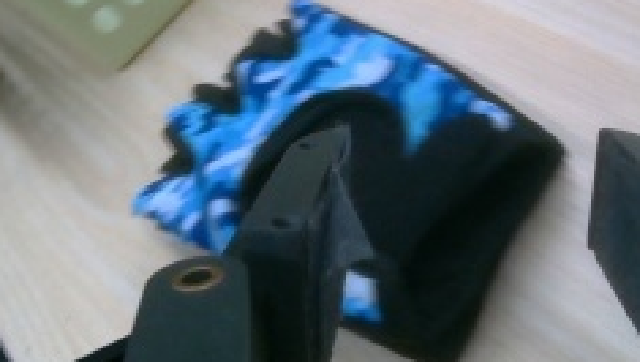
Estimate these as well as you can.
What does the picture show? It shows a black gripper over a blue camouflage and black fingerless glove on a light wood-grain surface.
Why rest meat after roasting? Resting lets the juices settle back through the meat, so fewer run out when it is cut.
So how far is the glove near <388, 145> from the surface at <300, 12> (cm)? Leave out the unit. 6.7
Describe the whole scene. A fingerless glove with a blue camouflage pattern and black parts lies on a pale wood-grain surface. Dark gripper parts reach in from the bottom and the right edge. Part of a pale green object with light spots or holes shows at the top left.
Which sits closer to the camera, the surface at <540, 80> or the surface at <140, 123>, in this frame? surface at <540, 80>
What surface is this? A pale wood-grain surface
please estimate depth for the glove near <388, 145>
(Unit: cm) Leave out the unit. 16.1
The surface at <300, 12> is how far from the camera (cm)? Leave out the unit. 20.1
